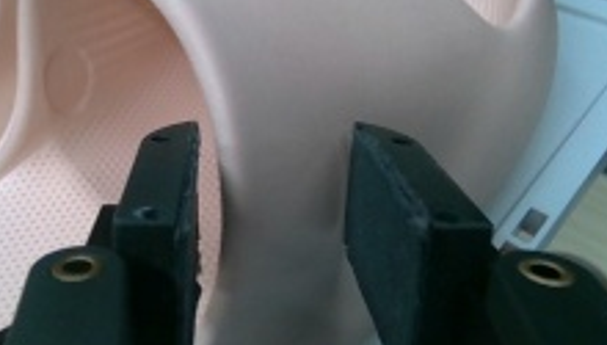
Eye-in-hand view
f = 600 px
[request] Which of the two, the spot at 17,263 or the spot at 489,329, is further from the camera? Tell me briefly.
[reply] The spot at 17,263 is deeper.
[request] Which of the two, the spot at 28,78 or the spot at 357,169, is further from the camera? Tell me briefly.
[reply] The spot at 28,78 is deeper.
[request] Which of the two, the spot at 128,211 or the spot at 542,197, is further from the camera? Tell me briefly.
[reply] The spot at 542,197 is deeper.
[request] Distance of the spot at 28,78 relative to the spot at 128,211? Tell me briefly.
[reply] Approximately 8.6 cm.
[request] What's the z-distance of the spot at 495,324 from the camera? Tell me briefly.
[reply] I'd say 6.9 cm.
[request] The spot at 357,169 is how far from the spot at 495,324? Tell me briefly.
[reply] The distance is about 3.2 cm.
